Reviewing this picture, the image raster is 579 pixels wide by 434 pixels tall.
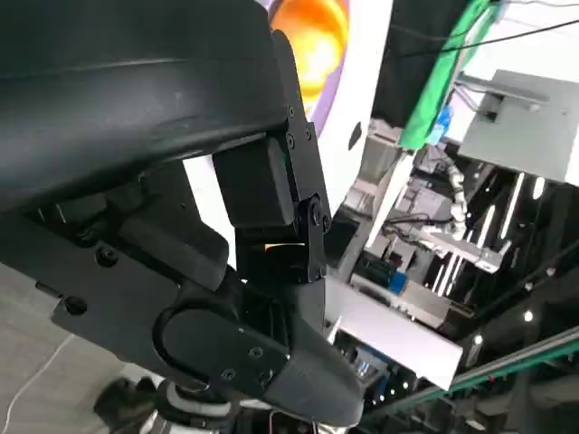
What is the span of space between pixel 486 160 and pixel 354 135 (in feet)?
3.345

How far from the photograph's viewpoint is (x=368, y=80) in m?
0.631

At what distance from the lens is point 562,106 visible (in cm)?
148.3

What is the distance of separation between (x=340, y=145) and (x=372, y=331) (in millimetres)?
3006

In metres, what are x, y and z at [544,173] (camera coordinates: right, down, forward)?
(0.950, -0.173, 1.341)

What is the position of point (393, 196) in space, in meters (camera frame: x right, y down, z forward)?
(0.428, -0.095, 1.549)

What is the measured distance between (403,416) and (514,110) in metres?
4.836

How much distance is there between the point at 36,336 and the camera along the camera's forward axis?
3.986 feet

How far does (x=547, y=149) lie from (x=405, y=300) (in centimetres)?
437.7

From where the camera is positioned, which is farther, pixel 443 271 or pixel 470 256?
pixel 443 271

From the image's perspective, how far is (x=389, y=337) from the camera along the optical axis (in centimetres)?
324.9

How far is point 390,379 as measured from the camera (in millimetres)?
5126

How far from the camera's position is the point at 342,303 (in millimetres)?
3458

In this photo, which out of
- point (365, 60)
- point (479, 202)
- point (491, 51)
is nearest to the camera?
point (365, 60)

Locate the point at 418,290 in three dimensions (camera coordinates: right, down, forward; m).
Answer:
(1.889, 1.107, 5.421)

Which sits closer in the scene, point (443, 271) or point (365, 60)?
point (365, 60)

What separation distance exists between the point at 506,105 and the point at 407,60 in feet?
3.095

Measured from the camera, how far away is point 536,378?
3516 millimetres

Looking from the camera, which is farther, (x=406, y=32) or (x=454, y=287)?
(x=454, y=287)

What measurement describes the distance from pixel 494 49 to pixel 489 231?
12.063 ft

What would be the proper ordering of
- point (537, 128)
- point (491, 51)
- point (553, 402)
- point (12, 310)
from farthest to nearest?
point (553, 402)
point (491, 51)
point (537, 128)
point (12, 310)

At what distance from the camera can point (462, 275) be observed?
5.421m

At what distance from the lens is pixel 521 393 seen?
343.6 centimetres
